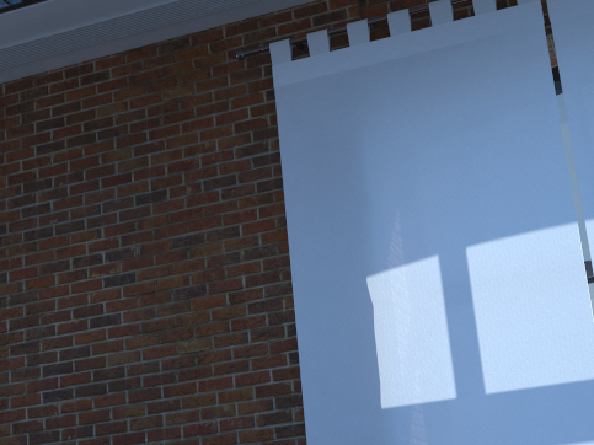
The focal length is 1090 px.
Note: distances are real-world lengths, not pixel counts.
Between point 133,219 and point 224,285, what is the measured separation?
24.9 inches

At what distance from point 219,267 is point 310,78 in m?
1.01

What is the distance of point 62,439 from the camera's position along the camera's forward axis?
5329mm

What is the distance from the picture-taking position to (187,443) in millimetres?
5090

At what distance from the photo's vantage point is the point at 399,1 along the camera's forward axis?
5.32 meters

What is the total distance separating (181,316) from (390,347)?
1090mm

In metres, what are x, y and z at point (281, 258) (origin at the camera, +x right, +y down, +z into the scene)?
(-0.08, 0.17, 5.16)

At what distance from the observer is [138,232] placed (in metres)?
5.47

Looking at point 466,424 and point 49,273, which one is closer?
point 466,424

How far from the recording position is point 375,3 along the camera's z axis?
5364 mm

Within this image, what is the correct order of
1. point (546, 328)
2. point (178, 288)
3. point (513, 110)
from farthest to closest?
point (178, 288), point (513, 110), point (546, 328)

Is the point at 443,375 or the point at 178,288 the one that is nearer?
the point at 443,375

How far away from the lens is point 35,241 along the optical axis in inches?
224

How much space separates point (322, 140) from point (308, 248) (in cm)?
53

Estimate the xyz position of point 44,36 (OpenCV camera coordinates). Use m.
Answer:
(-1.27, -0.94, 5.54)

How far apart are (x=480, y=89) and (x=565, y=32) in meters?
0.45

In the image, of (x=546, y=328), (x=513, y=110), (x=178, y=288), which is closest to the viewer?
(x=546, y=328)

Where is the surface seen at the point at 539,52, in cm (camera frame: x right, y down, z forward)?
(109, -76, 489)

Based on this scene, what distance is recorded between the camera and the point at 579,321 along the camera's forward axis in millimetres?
4521

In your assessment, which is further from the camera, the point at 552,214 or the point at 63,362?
the point at 63,362

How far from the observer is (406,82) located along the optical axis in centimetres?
508

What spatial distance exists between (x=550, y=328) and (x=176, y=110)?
2.21 meters

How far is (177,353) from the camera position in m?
5.22
